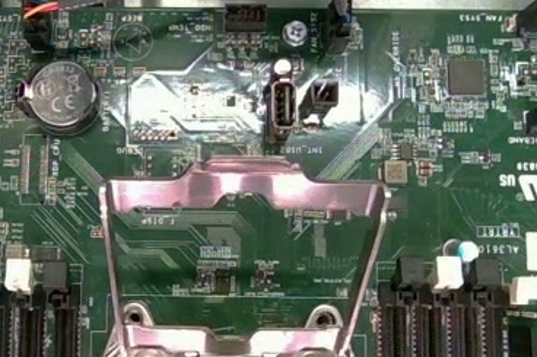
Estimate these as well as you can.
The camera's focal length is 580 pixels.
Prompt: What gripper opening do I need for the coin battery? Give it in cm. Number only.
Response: 2.3

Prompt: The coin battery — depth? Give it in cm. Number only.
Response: 17.0

